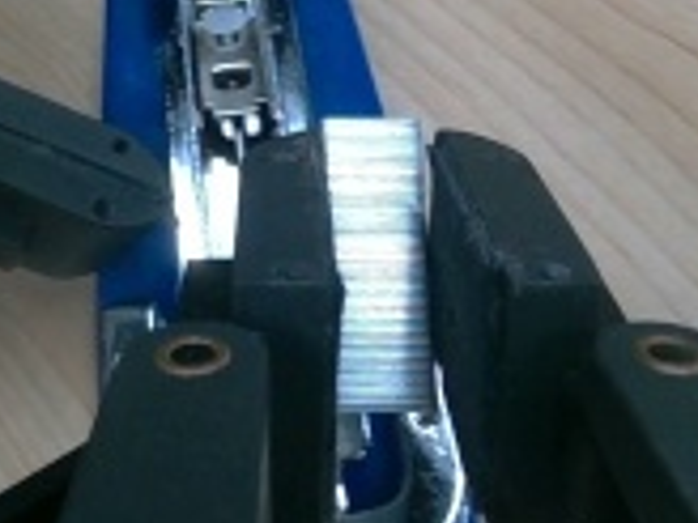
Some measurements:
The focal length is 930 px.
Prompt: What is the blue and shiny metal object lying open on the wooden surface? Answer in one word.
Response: Stapler

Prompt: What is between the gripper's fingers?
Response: A strip of staples

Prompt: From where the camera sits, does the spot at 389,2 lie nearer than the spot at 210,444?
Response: No.

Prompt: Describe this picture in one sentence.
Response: A dark robotic gripper has a silver strip of staples between its fingers, above an open blue stapler on a light wooden surface.

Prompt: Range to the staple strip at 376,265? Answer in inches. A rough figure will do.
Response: Around 4 inches.

